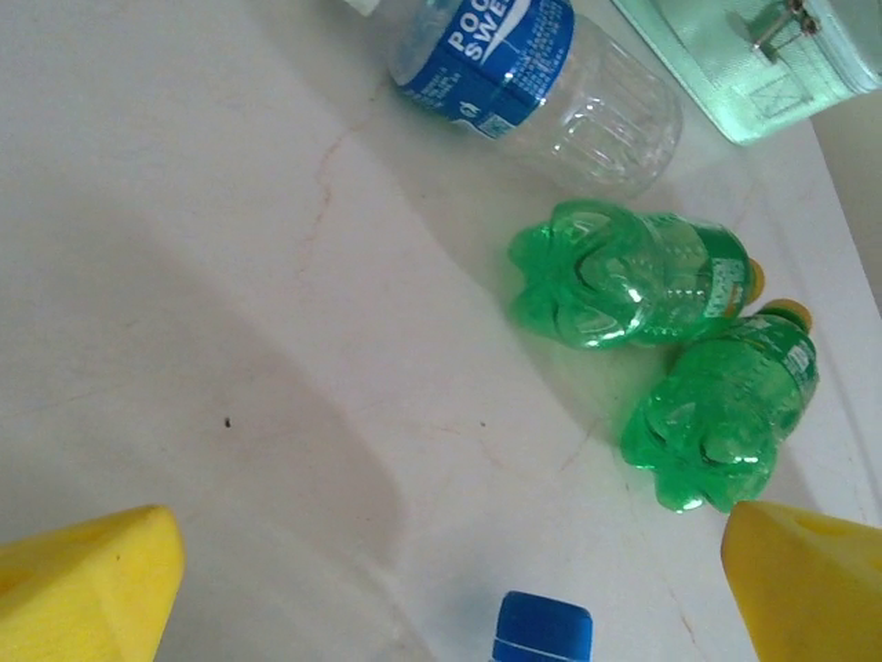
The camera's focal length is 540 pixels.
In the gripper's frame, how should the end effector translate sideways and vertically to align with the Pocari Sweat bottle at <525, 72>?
Move 2.8 cm to the right and 7.2 cm up.
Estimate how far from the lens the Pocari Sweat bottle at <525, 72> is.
That's 19.9 cm.
